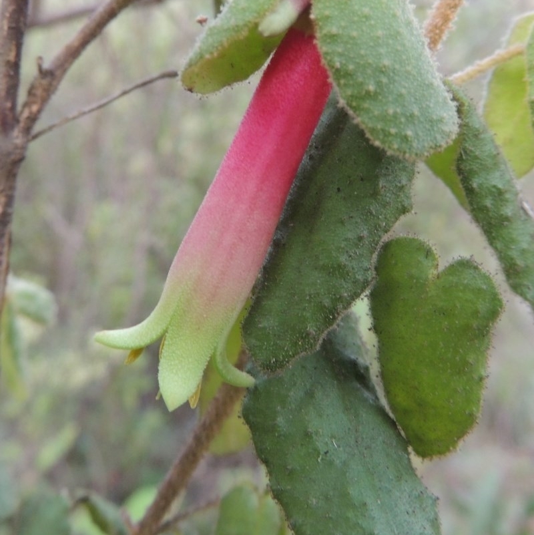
Prompt: At what distance from the camera does the thin brown twig seen at x=104, y=102 appear, in inches? Return JSON.
Response: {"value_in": 3}

Prompt: Find the distance between the hairy stem seen at x=486, y=64 and the camera. (in inches) Return JSON.
Response: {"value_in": 3}

Prompt: Can you tell how far the pale green blurred leaf seen at x=32, y=300 is from the camera, in inches? Return JSON.
Response: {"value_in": 5}

Prompt: From end to end, how long is the red-pink flower tube, in inches? Return JSON.
Response: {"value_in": 1}

Prompt: Could you work out the distance between the fuzzy green leaf seen at x=325, y=239 and the hairy stem seen at x=486, y=64, in inches? Return JSON.
Response: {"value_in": 1}

